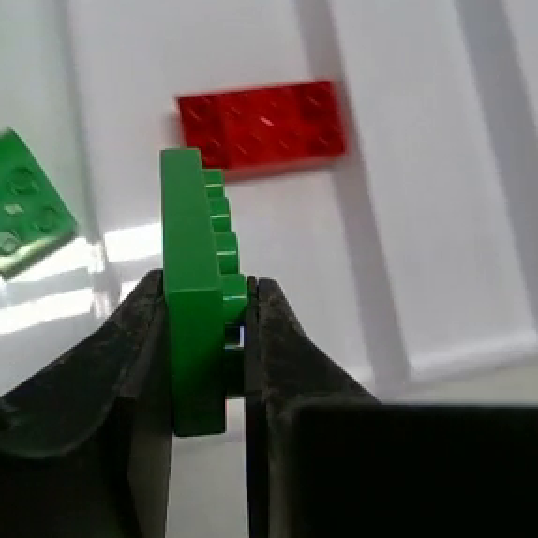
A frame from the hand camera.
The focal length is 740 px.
- In a right-to-left scan of the image, is the green brick at <2, 194> met after or before the midpoint?
= after
- Between the red lego at <261, 128> and the green brick at <2, 194>, which has the smaller pixel column number, counting from the image's left edge: the red lego at <261, 128> or the green brick at <2, 194>?
= the green brick
